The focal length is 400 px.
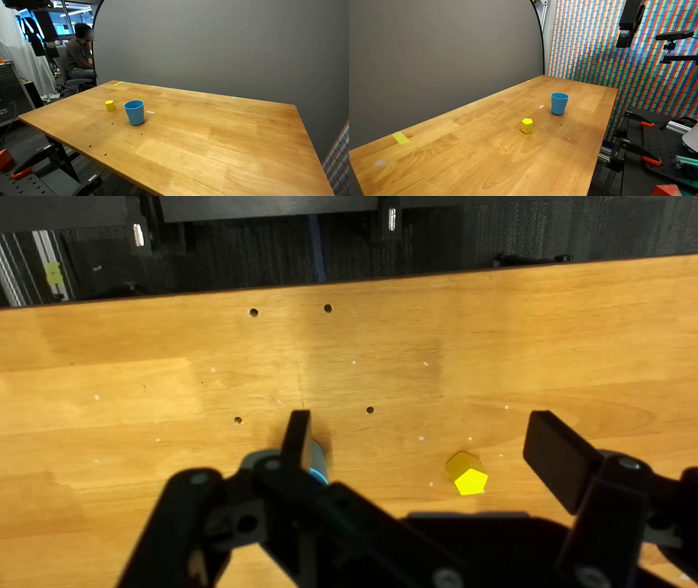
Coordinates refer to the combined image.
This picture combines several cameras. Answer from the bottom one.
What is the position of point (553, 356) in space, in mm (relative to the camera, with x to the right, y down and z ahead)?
(243, -44, 477)

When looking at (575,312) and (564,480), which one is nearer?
(564,480)

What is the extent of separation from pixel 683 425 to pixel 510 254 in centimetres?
89.2

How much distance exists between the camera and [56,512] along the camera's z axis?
20.97 inches

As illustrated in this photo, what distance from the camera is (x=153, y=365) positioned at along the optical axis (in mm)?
464

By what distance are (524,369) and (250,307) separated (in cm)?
32.9

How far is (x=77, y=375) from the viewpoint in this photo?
466mm

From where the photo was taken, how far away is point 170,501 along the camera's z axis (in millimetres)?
97

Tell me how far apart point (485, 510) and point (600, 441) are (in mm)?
172

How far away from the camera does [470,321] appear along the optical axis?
1.506ft

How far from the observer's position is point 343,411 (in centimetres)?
49.3

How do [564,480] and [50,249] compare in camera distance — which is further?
[50,249]

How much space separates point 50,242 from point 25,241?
6.4 centimetres

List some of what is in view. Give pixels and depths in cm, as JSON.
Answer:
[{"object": "tabletop", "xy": [163, 403], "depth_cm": 48.1}, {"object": "yellow block", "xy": [467, 475], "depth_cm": 50.1}]

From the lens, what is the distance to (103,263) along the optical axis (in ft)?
4.007

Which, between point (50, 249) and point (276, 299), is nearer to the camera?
point (276, 299)

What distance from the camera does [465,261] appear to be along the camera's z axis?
1.264 m

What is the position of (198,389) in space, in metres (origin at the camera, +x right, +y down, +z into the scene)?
(-0.180, -0.004, 0.476)
